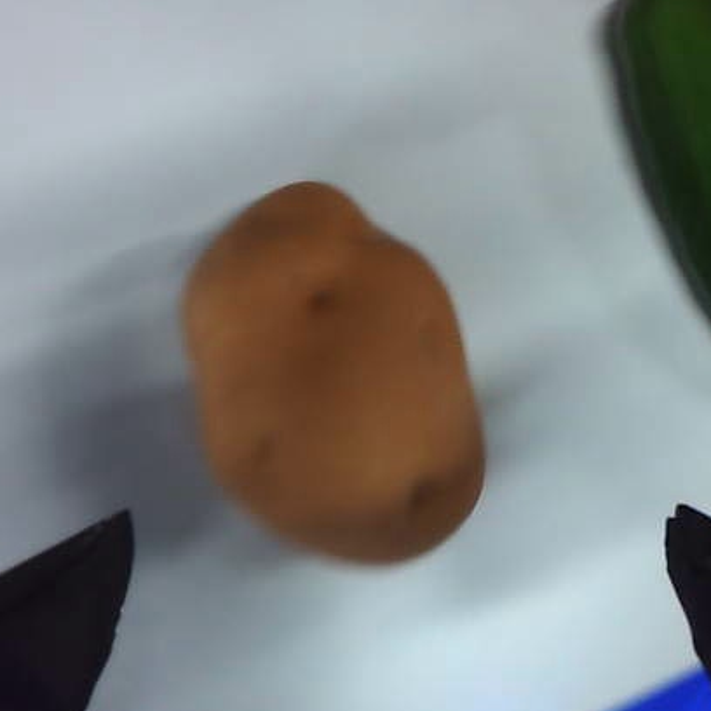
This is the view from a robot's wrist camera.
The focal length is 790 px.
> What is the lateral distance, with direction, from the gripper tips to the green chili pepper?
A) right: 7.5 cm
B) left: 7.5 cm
A
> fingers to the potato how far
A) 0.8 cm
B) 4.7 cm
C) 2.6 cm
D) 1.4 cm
B
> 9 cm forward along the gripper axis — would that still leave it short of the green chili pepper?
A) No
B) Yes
B
